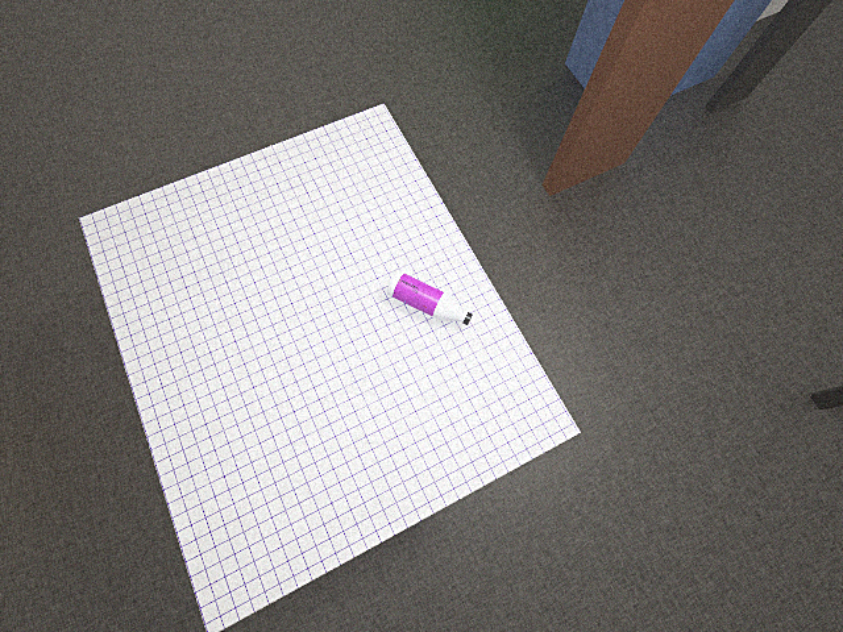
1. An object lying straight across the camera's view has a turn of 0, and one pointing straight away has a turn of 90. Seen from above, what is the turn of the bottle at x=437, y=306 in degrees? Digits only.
27
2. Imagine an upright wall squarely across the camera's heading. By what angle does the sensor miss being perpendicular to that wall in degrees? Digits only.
20
